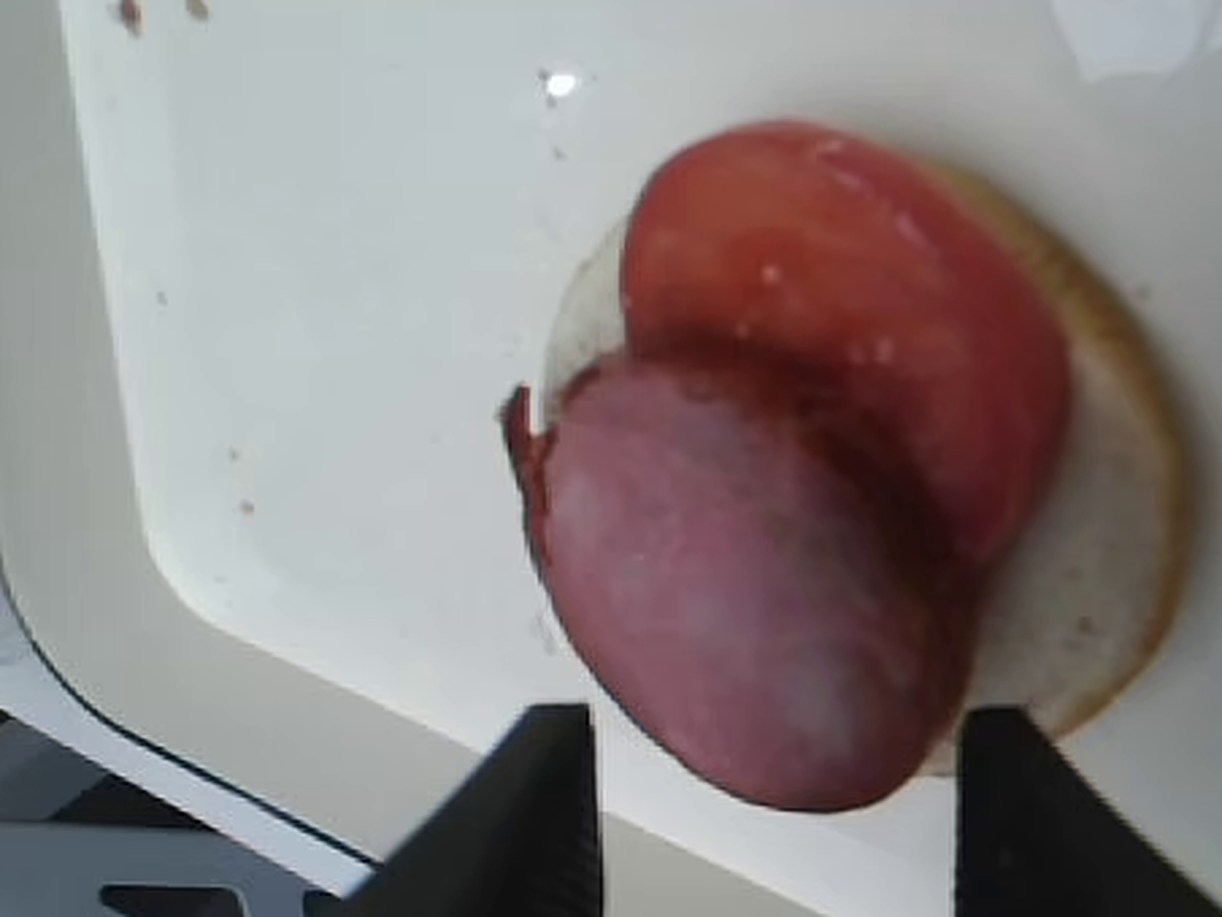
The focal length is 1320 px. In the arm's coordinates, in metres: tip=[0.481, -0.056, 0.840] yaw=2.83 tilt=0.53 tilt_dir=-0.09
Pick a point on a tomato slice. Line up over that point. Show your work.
Tomato slice: at (793, 242)
Spot straight below the gripper: (936, 611)
Gap right in the picture ≈ -0.020 m
Gap up in the picture ≈ 0.040 m
Picture right, in the arm's axes = (cos(yaw), sin(yaw)) = (cos(2.83), sin(2.83)) = (-0.952, 0.307)
Picture up, in the arm's axes = (-sin(yaw), cos(yaw)) = (-0.307, -0.952)
Move = gap right * picture right + gap up * picture up = -0.020 * (-0.952, 0.307) + 0.040 * (-0.307, -0.952) = (0.007, -0.044) m
New position = tip + move = (0.481, -0.056) + (0.007, -0.044) = (0.488, -0.100) m
Distance to move = sqrt(0.007^2 + (-0.044)^2) = 0.045 m
Already lined up (within 0.02 m)? 0.045 >= 0.02, so no
